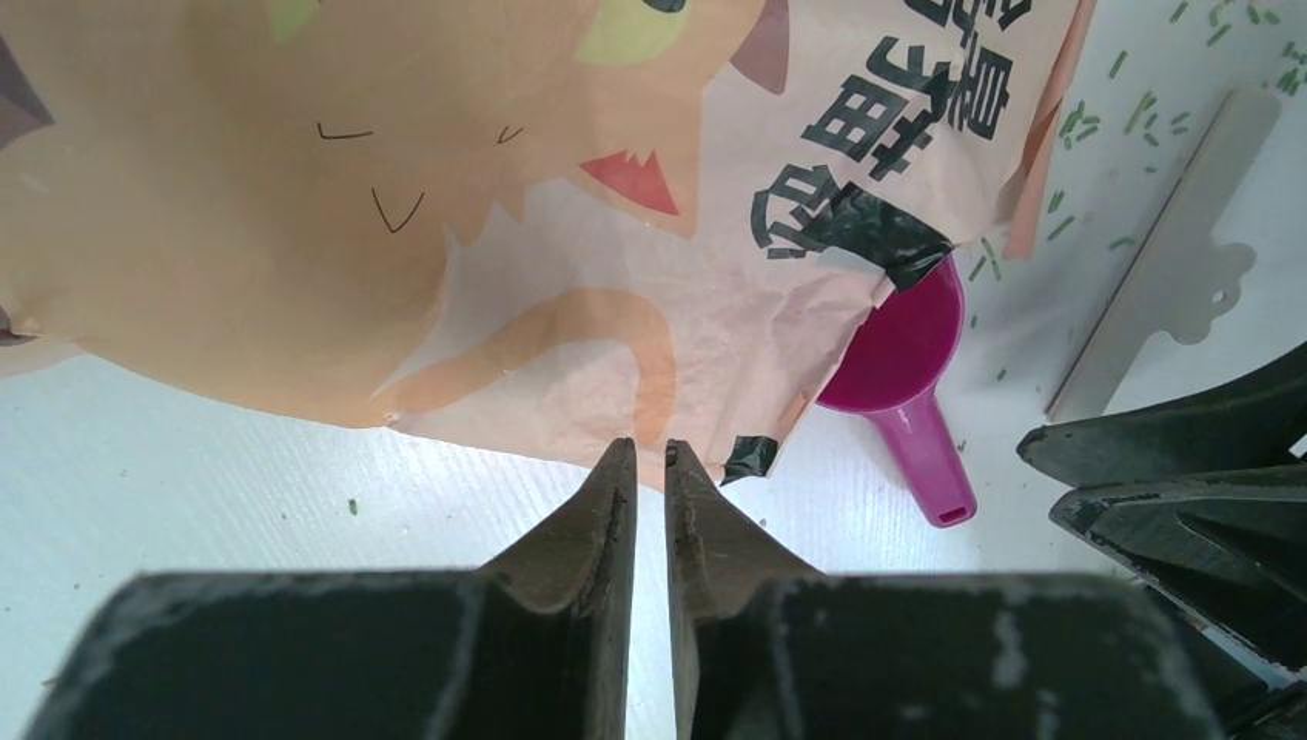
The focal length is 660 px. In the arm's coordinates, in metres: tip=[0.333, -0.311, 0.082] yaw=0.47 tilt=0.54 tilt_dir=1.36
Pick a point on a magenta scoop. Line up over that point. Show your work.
Magenta scoop: pixel (905, 339)
Going straight down, the gripper lands at: (613, 396)
Offset right in the image ≈ 0.096 m
Offset up in the image ≈ -0.002 m
Image right, in the arm's axes = (cos(yaw), sin(yaw)) = (cos(0.47), sin(0.47)) = (0.892, 0.453)
Image up, in the arm's axes = (-sin(yaw), cos(yaw)) = (-0.453, 0.892)
Move = offset right * image right + offset up * image up = 0.096 * (0.892, 0.453) + (-0.002) * (-0.453, 0.892) = (0.087, 0.042) m
Goal = tip + move = (0.333, -0.311) + (0.087, 0.042) = (0.420, -0.269) m
Distance to move = sqrt(0.087^2 + 0.042^2) = 0.097 m
Lined up before moving (within 0.02 m)? 0.097 >= 0.02, so no
